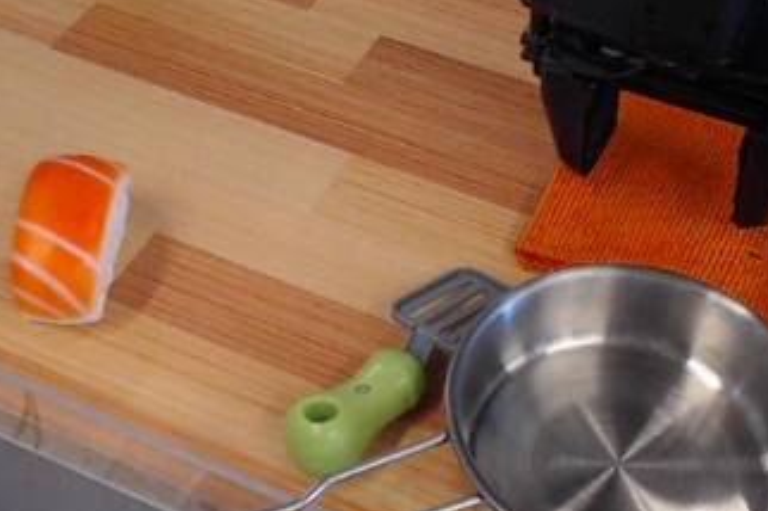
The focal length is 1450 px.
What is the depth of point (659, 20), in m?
0.396
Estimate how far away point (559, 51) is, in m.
0.429
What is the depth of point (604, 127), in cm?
46.3
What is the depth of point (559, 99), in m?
0.439
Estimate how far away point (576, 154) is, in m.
0.457
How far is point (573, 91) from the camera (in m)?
0.433
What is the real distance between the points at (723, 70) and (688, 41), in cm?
1.3
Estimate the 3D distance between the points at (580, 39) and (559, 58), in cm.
0.8
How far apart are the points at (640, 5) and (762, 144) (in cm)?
5.4
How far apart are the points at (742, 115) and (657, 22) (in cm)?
4.3
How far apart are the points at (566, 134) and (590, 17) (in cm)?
4.8
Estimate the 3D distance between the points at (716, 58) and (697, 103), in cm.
3.0
